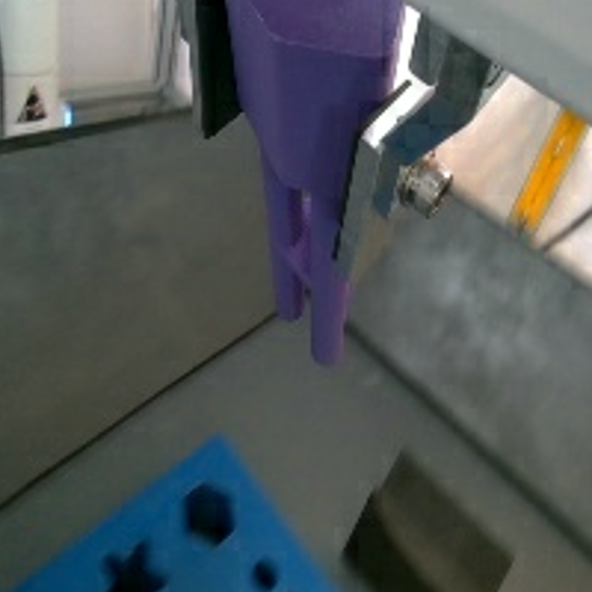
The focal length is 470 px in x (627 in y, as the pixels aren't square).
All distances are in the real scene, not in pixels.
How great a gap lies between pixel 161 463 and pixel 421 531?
10.18 inches

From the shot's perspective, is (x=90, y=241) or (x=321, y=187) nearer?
(x=321, y=187)

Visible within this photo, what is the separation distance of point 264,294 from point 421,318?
20.8cm

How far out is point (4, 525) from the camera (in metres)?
0.351

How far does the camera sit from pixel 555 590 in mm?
491

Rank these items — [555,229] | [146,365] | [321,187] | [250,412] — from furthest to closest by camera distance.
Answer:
[555,229] → [250,412] → [146,365] → [321,187]

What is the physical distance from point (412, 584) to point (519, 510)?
212 mm

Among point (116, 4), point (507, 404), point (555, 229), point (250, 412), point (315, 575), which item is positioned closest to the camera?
point (315, 575)

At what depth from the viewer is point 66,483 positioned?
0.388m

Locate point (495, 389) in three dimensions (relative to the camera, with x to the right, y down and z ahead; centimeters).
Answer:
(24.2, 8.5, 58.9)

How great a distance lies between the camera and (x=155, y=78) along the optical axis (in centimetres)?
103.8

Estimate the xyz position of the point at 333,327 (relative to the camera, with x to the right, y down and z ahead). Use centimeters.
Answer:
(1.5, 0.9, 19.2)

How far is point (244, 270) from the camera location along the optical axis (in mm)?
574

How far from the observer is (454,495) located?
1.724ft

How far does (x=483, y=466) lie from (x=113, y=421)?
0.421 meters

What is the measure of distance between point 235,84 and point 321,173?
35 mm

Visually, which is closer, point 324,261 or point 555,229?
point 324,261

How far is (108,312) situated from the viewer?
43.3 cm

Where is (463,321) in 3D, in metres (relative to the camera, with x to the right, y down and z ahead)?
(0.213, 0.024, 0.616)

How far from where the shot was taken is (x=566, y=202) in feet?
2.234

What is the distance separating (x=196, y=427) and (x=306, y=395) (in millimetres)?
139

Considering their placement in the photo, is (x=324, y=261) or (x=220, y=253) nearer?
(x=324, y=261)

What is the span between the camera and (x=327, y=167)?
12.8 centimetres
